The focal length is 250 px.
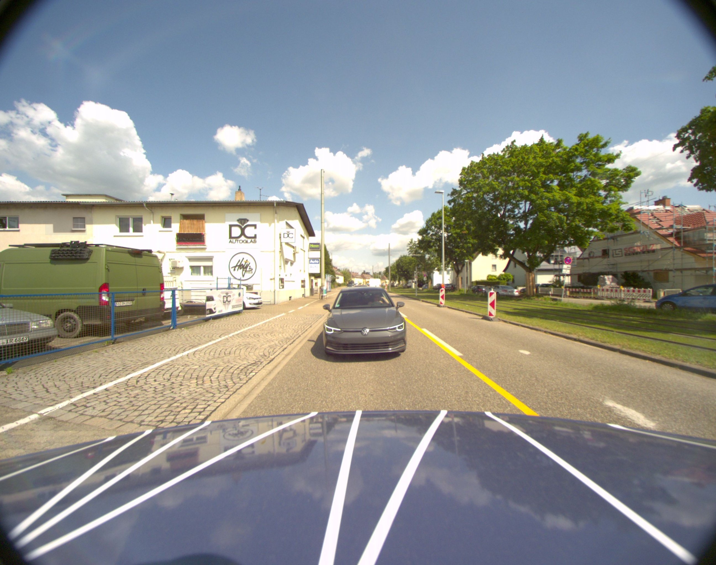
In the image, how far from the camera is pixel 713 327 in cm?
928

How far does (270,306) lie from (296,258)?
674cm

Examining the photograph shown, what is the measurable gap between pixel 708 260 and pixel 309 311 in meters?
33.6

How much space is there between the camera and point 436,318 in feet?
38.0

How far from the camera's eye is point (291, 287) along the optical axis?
21.3 m

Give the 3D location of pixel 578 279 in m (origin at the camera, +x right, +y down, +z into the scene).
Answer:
(29.31, -0.79, 33.57)

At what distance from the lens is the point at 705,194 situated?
10235 mm

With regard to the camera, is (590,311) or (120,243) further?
(120,243)

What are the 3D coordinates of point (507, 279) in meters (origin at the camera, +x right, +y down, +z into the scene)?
(25.70, -0.95, 43.80)

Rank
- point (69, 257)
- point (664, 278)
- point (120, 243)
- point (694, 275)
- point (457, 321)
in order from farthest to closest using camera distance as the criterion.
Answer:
1. point (664, 278)
2. point (694, 275)
3. point (120, 243)
4. point (457, 321)
5. point (69, 257)

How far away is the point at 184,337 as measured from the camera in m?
7.61

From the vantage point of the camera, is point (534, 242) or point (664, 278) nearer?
point (534, 242)

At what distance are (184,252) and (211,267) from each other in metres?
2.06

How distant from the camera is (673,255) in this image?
23370 mm

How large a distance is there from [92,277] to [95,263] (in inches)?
14.4

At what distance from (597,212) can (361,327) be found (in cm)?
2245

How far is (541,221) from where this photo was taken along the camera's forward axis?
18721 millimetres

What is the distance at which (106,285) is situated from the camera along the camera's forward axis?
6789mm

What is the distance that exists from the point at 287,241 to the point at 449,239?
3026 centimetres

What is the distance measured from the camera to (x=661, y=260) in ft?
80.0

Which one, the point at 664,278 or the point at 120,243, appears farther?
the point at 664,278

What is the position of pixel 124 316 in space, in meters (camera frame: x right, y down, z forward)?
(-5.96, 0.80, 6.37)

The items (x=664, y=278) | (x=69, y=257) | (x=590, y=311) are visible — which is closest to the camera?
(x=69, y=257)
